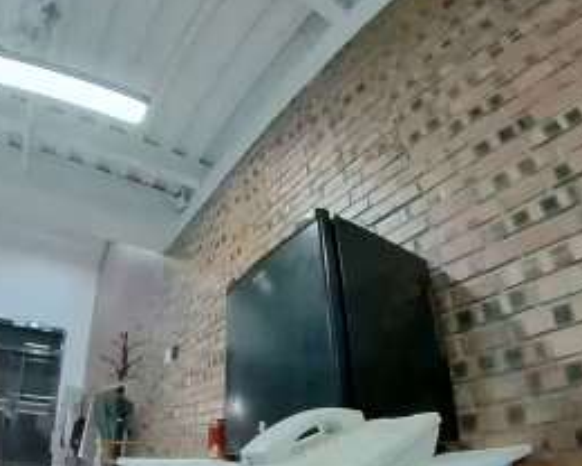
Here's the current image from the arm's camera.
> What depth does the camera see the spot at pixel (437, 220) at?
0.91 meters.
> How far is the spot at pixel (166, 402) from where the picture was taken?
1.95 meters.
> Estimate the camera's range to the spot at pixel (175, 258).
2.58 meters.
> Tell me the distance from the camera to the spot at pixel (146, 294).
3.06 meters.
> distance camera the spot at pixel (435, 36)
1.15 meters.
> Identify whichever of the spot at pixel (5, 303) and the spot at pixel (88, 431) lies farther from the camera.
The spot at pixel (5, 303).
